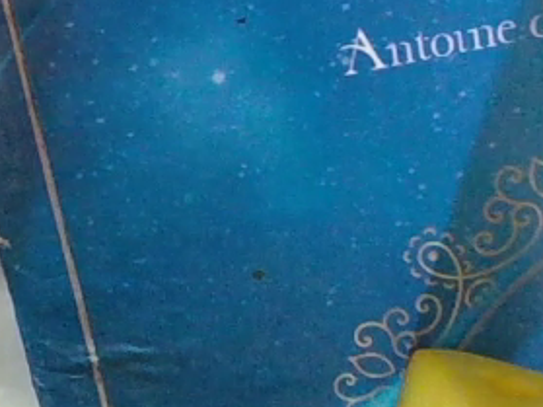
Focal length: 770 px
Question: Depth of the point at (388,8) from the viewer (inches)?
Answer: Approximately 3.2 inches.

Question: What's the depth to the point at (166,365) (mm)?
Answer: Approximately 94 millimetres.

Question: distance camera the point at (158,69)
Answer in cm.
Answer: Approximately 8.2 centimetres.

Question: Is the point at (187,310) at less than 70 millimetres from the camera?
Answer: No.

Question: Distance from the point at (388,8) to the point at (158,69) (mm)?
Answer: Approximately 26 millimetres.

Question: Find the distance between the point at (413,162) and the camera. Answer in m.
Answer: Approximately 0.089 metres.

